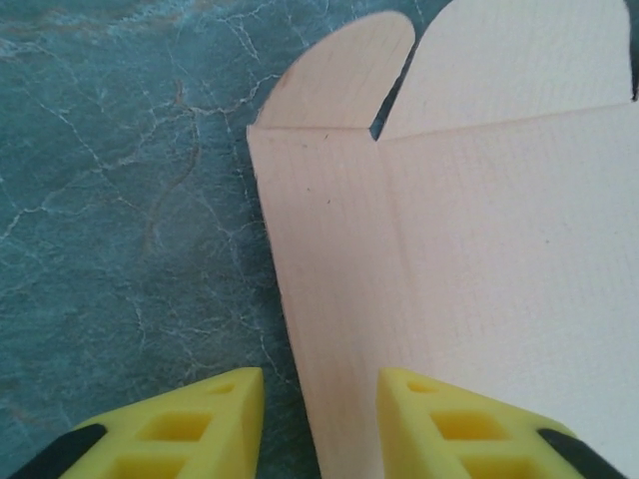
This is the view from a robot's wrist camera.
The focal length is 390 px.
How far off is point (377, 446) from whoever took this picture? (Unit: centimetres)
The z-distance from the camera to point (377, 446) is 10.5 cm.
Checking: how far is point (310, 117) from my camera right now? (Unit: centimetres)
The distance from the camera to point (310, 117) is 10.9 cm.
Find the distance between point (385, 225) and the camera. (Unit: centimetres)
Relative to the camera, point (385, 225) sits at a depth of 11.3 cm.
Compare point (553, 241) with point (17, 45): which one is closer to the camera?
Between point (553, 241) and point (17, 45), the lens is nearest to point (17, 45).
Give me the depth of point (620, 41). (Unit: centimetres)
In camera coordinates, point (620, 41) has a depth of 14.0 cm.
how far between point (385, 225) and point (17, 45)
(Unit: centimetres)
A straight line from point (385, 225) to point (17, 45) would be 10.3 cm long.
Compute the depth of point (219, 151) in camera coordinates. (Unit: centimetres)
Point (219, 151) lies at roughly 10.4 cm from the camera.
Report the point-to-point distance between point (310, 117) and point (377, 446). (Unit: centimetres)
The actual distance between point (310, 117) and point (377, 446) is close to 9.2 cm.
